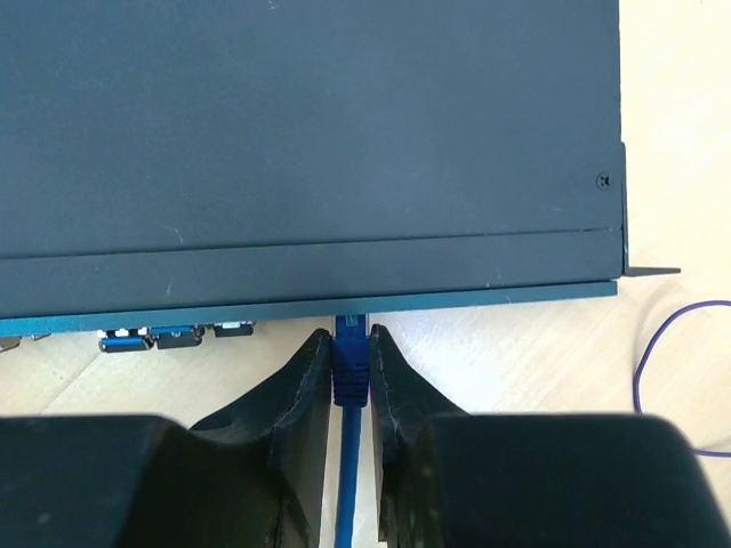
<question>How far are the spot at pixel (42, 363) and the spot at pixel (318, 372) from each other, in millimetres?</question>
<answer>About 122 mm.</answer>
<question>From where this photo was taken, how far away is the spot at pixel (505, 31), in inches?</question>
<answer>About 5.3 in.</answer>
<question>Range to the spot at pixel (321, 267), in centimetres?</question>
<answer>About 13.2 cm.</answer>
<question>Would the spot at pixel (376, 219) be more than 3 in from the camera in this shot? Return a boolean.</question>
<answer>True</answer>
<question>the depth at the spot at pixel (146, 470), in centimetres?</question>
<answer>About 3.2 cm.</answer>
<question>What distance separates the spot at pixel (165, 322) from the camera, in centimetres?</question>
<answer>About 12.2 cm.</answer>
